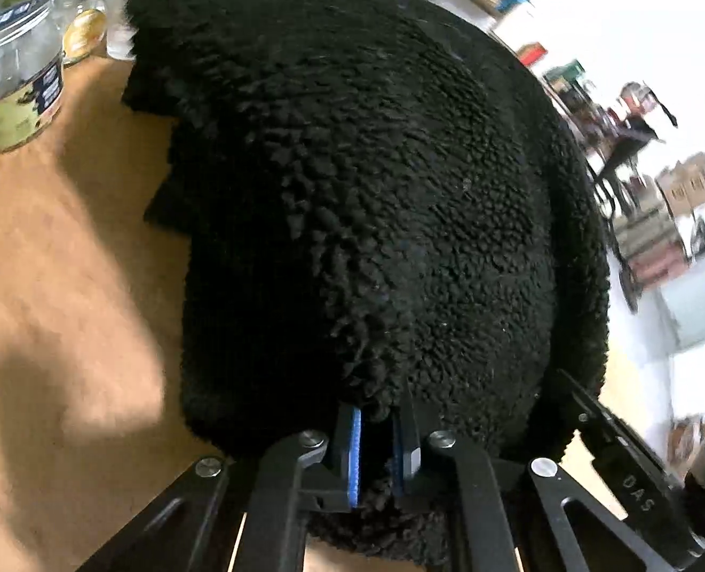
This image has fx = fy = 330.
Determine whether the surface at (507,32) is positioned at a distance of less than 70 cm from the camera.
No

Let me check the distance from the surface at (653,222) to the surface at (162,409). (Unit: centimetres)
297 cm

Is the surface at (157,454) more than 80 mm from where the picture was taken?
Yes

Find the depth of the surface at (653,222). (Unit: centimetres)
172 cm

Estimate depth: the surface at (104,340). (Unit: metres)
0.15 m

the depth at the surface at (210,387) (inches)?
5 in

